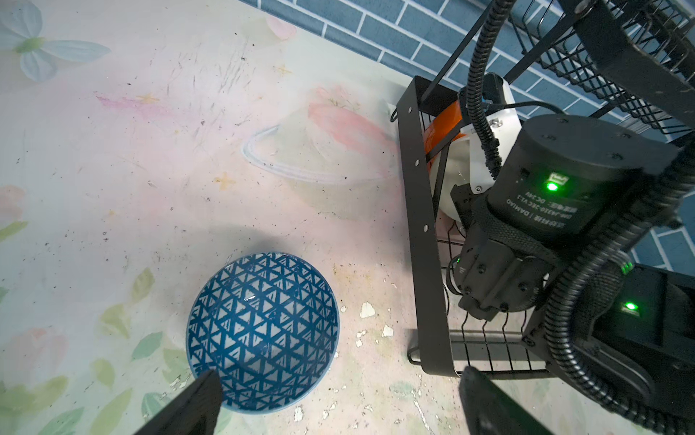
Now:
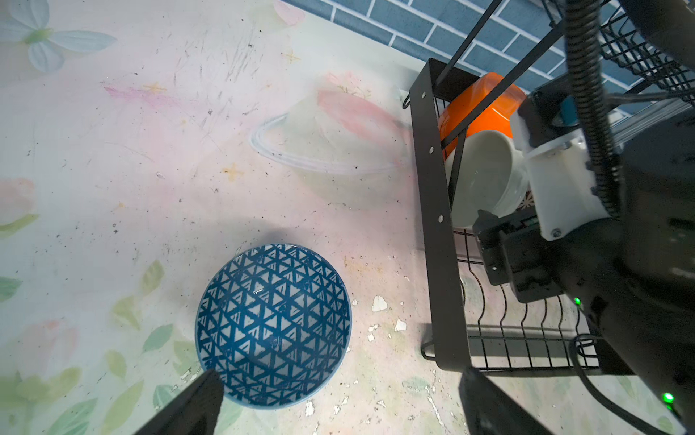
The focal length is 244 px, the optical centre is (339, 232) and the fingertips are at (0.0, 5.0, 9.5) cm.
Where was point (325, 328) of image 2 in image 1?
[314, 334]
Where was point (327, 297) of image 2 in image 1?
[316, 304]
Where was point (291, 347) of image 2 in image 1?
[281, 353]
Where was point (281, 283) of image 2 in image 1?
[272, 290]
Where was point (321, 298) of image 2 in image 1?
[311, 305]
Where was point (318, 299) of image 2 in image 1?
[307, 306]
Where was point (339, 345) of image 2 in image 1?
[327, 350]
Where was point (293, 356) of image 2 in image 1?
[282, 362]
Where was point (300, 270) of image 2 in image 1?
[290, 278]
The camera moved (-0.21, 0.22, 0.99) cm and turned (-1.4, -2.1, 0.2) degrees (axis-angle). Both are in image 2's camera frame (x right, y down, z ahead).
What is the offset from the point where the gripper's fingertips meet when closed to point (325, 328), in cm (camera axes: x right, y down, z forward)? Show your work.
Match in image 1: (314, 334)
Lens distortion: small
Without the rotation = (314, 334) rotated by (1.4, 2.1, -0.2) degrees = (324, 327)
Shift in x = 324 - 325 = -1 px, too small to triangulate
Depth by eye ~ 22.4 cm
Right of the camera ~ -1.3 cm
Down from the camera ~ 8.2 cm
Offset = (right, down, depth) - fingertips = (-1.3, 8.2, 22.4) - (0.0, 5.0, 9.5) = (-1.3, 3.2, 12.9) cm
Between the fingers? no
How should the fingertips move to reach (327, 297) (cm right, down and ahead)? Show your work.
Match in image 1: (316, 304)
Lens distortion: small
Without the rotation = (316, 304) rotated by (1.4, 2.1, -0.2) degrees = (325, 297)
Shift in x = 325 - 327 = -2 px, too small to triangulate
Depth by eye ~ 22.8 cm
Right of the camera ~ -1.1 cm
Down from the camera ~ 5.7 cm
Offset = (right, down, depth) - fingertips = (-1.1, 5.7, 22.8) - (0.0, 5.0, 9.5) = (-1.1, 0.7, 13.3) cm
Between the fingers? no
